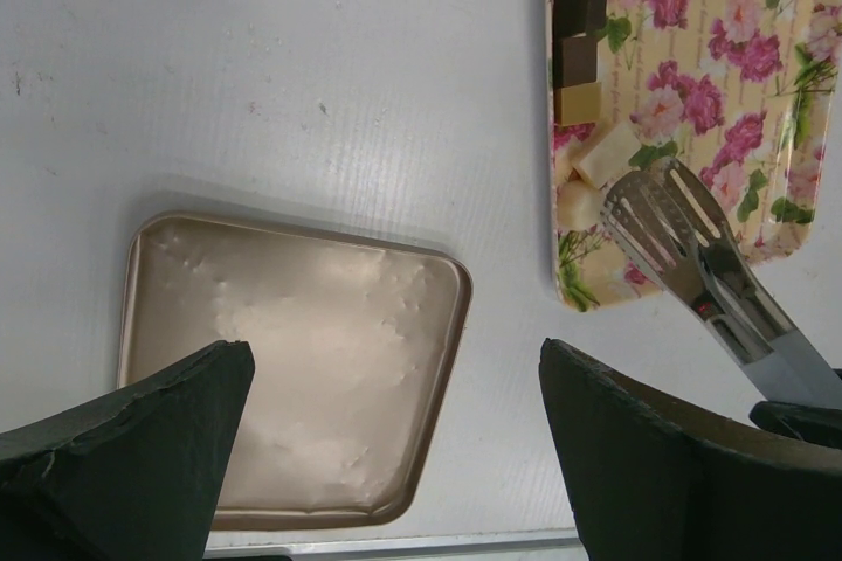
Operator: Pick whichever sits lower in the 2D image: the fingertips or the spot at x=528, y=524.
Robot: the spot at x=528, y=524
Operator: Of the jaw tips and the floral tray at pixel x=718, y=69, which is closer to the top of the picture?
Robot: the floral tray at pixel x=718, y=69
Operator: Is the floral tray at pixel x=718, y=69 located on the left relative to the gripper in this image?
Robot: no
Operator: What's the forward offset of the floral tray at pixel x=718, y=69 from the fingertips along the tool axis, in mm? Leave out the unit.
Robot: 222
